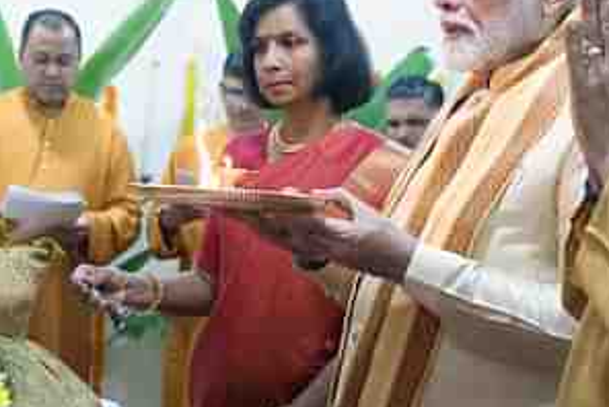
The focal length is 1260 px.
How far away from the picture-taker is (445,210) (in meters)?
2.03

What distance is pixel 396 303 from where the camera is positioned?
2.06 m

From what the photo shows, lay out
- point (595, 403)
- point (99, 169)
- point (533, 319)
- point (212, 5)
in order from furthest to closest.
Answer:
1. point (212, 5)
2. point (99, 169)
3. point (533, 319)
4. point (595, 403)

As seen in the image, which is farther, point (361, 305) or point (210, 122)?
point (210, 122)

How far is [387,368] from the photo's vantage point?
202cm

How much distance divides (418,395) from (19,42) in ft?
12.4

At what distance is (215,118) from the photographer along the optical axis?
529cm

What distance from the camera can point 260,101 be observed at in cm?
289

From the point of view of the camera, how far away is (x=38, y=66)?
4810 mm

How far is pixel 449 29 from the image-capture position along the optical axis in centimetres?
213

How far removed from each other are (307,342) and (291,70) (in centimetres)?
59

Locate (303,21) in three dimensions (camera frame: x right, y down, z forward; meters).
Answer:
(0.00, -0.40, 2.78)

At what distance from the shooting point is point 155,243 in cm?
440

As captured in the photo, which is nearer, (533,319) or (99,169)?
(533,319)

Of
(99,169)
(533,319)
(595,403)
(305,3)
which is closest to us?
(595,403)

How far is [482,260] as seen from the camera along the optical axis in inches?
77.0

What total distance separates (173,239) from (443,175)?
4.69 feet

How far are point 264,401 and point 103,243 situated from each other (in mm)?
2120

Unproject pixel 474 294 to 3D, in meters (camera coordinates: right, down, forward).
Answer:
(0.24, 0.13, 1.84)

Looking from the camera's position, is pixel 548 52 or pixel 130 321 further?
pixel 130 321

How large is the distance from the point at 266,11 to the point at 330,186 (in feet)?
1.51

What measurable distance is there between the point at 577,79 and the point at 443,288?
547 millimetres

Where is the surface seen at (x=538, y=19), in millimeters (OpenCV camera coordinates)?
(385, -305, 2107)
